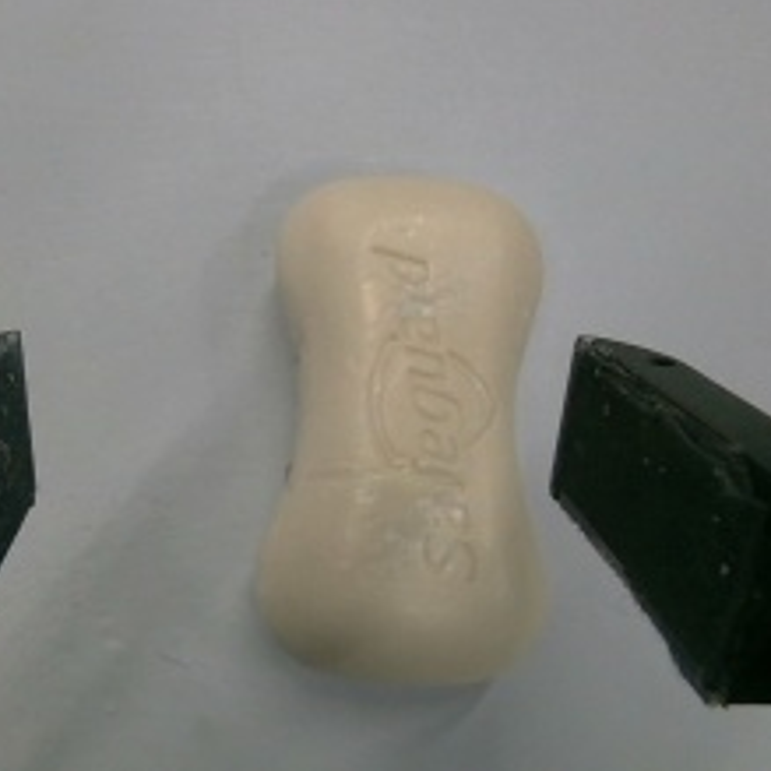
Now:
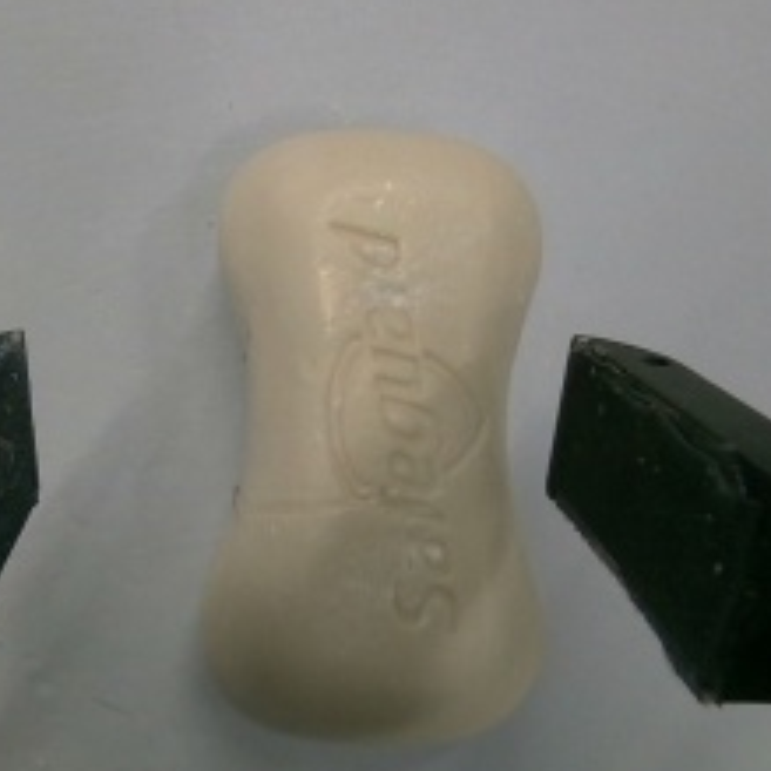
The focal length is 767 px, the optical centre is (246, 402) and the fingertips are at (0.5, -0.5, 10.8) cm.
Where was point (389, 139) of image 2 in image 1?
[419, 182]
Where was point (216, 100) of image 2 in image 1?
[270, 150]
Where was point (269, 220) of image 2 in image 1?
[322, 244]
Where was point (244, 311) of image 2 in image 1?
[298, 320]
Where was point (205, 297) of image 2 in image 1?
[262, 313]
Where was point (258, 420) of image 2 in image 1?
[310, 407]
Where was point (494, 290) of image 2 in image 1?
[505, 304]
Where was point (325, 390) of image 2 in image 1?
[367, 379]
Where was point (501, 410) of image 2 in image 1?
[511, 400]
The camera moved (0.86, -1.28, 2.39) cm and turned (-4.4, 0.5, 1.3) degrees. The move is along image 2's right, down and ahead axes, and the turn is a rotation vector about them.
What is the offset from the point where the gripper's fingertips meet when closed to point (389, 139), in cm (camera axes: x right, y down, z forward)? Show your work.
Match in image 1: (419, 182)
Lens distortion: small
Corrected for the turn = (419, 182) rotated by (4.4, -0.5, -1.3) degrees = (411, 113)
Parallax in y = 113 - 139 = -26 px
Pixels from centre = 113 - 402 = -289 px
Depth = (focal length * move down - pixels from centre * move ahead) / parallax = (767 * (-1.28) - (-289) * 2.39) / (-26) = (-981.76 - (-690.71)) / (-26) = -291.05 / (-26) = 11.2 cm
Right of the camera = (x - centre x) * depth / focal length = (389 - 246) * 11.2 / 767 = 2.1 cm
Down from the camera = (y - centre y) * depth / focal length = (139 - 402) * 11.2 / 767 = -3.8 cm
Offset = (right, down, depth) - fingertips = (2.1, -3.8, 11.2) - (0.5, -0.5, 10.8) = (1.6, -3.3, 0.4) cm
If I closed now, would that point be between the fingertips? no
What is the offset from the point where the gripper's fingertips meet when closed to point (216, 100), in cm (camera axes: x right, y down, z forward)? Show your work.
Match in image 1: (270, 150)
Lens distortion: small
Corrected for the turn = (270, 150) rotated by (4.4, -0.5, -1.3) degrees = (257, 83)
Parallax in x = 257 - 216 = 41 px
Pixels from centre = 257 - 246 = 11 px
Depth = (focal length * move right - pixels from centre * move ahead) / parallax = (767 * 0.86 - 11 * 2.39) / 41 = (659.62 - 26.29) / 41 = 633.33 / 41 = 15.4 cm
Right of the camera = (x - centre x) * depth / focal length = (216 - 246) * 15.4 / 767 = -0.6 cm
Down from the camera = (y - centre y) * depth / focal length = (100 - 402) * 15.4 / 767 = -6.1 cm
Offset = (right, down, depth) - fingertips = (-0.6, -6.1, 15.4) - (0.5, -0.5, 10.8) = (-1.1, -5.6, 4.6) cm
If I closed now, would that point be between the fingertips? no
